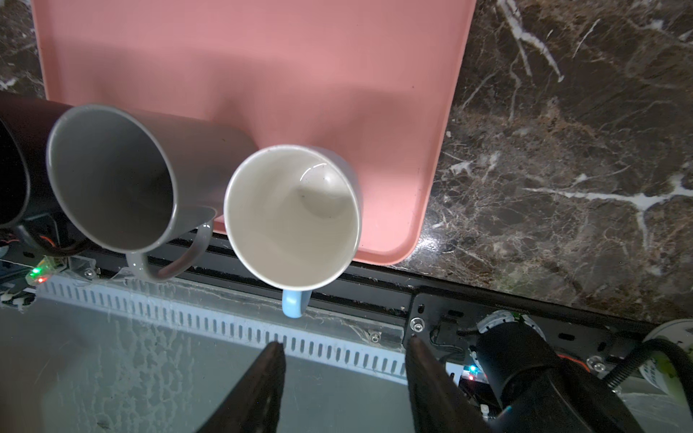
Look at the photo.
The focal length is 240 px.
Query: Compared with the jaws, is the blue handle at pixel x=296, y=306 on the left or the right? Tell me briefly.
Result: Going by the photo, left.
Query: What's the depth to the blue handle at pixel x=296, y=306? Tell me briefly.
Result: 6.6 inches.
